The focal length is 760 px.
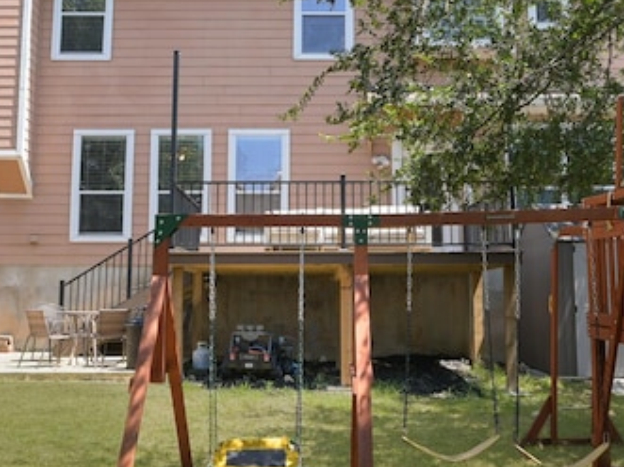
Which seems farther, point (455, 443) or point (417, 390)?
point (417, 390)

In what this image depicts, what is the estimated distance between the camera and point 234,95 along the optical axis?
12.7 metres

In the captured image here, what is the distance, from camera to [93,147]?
501 inches

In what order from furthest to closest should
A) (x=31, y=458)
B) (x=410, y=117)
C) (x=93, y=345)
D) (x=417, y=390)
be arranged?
(x=93, y=345) → (x=417, y=390) → (x=410, y=117) → (x=31, y=458)

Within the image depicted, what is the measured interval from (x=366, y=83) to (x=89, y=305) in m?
6.97

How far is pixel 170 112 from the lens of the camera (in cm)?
1269

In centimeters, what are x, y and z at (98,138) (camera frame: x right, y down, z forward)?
(-356, -160, 1272)

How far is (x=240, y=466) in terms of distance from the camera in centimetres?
490

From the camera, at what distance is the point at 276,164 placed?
1250cm

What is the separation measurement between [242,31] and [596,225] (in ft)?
28.4

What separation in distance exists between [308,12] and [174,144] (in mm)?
3302

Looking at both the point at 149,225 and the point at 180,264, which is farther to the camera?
the point at 149,225

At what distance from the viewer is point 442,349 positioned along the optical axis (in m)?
12.5

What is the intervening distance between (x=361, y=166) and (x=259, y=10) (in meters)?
3.22

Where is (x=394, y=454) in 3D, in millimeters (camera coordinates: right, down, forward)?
(672, 1788, 6294)

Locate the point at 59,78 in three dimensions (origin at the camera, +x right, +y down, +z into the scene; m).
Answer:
(-4.26, -2.63, 12.77)

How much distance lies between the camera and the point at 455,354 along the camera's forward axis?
1240cm

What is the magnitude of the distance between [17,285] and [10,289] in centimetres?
15

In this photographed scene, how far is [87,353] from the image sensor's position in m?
11.2

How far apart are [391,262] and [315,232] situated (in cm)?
139

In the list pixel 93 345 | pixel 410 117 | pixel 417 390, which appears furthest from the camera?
pixel 93 345

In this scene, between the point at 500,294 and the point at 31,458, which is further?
the point at 500,294

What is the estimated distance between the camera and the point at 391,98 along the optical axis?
23.2ft
